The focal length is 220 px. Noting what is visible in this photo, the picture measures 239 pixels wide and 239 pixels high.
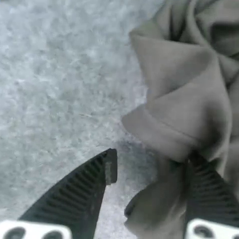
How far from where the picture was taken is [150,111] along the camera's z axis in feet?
0.37

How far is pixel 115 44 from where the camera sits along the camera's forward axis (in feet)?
0.34

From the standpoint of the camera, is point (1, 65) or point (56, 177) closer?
point (1, 65)

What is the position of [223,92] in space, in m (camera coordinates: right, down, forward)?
(0.049, -0.012, 0.103)

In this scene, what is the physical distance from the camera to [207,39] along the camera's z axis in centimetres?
9.8

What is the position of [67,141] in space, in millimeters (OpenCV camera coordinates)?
(-28, 12, 124)

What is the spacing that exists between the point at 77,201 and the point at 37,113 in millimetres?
52

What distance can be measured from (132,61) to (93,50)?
0.061 ft

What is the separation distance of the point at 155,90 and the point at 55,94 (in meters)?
0.05

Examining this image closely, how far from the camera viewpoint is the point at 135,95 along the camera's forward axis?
0.368ft

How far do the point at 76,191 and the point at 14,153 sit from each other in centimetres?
5.3

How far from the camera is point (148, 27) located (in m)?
0.10

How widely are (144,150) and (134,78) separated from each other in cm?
4.0

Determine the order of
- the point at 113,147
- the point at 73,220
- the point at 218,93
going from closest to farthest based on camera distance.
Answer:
the point at 73,220 → the point at 218,93 → the point at 113,147

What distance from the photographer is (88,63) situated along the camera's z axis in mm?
107

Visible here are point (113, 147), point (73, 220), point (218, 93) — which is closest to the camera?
point (73, 220)

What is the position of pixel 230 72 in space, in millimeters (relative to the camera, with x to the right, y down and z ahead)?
(53, -23, 104)

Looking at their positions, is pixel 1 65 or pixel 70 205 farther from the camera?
pixel 1 65

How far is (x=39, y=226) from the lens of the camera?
2.89 inches

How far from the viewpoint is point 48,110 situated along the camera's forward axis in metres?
0.12

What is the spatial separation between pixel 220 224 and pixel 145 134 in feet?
0.18

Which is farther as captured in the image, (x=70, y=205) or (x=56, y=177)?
(x=56, y=177)

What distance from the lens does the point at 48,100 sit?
4.54 inches
